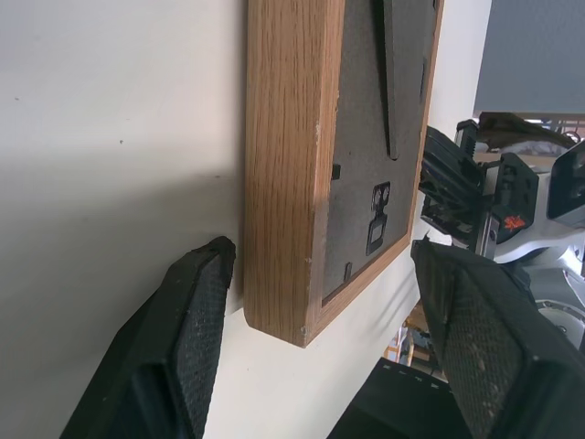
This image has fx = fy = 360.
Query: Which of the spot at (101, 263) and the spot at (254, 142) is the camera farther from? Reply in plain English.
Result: Of the spot at (101, 263) and the spot at (254, 142), the one farther from the camera is the spot at (254, 142).
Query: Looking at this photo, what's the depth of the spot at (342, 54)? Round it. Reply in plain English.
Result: The z-distance from the camera to the spot at (342, 54) is 9 centimeters.
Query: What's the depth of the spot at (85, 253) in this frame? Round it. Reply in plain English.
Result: The camera is separated from the spot at (85, 253) by 7 centimeters.
